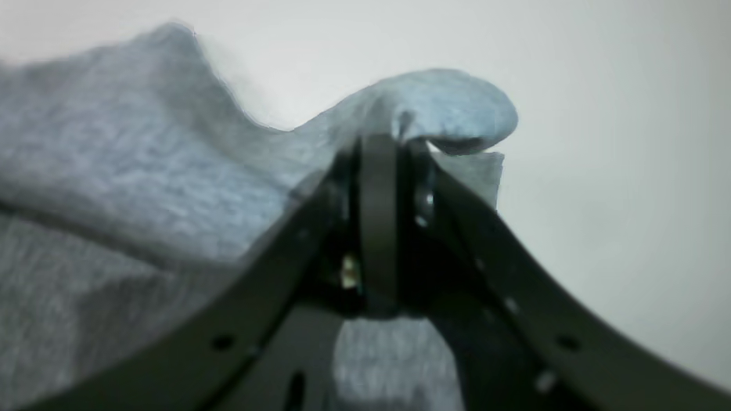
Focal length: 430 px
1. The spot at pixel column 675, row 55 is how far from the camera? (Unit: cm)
approx. 27.2 cm
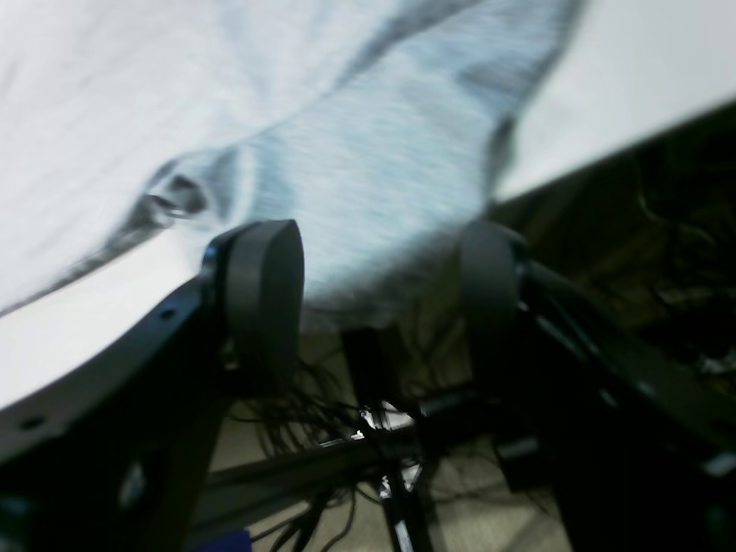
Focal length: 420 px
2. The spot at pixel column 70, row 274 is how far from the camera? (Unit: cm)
approx. 29.8 cm
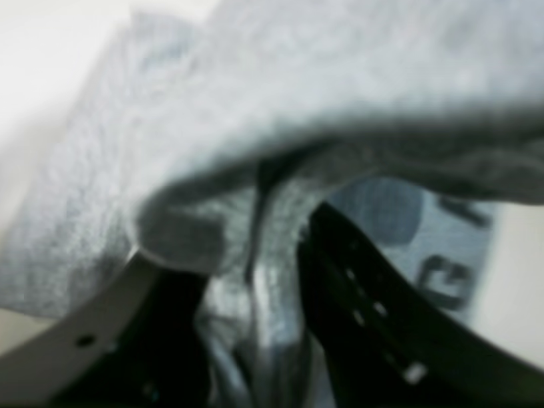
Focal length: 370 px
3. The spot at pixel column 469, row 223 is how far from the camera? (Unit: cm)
approx. 20.8 cm
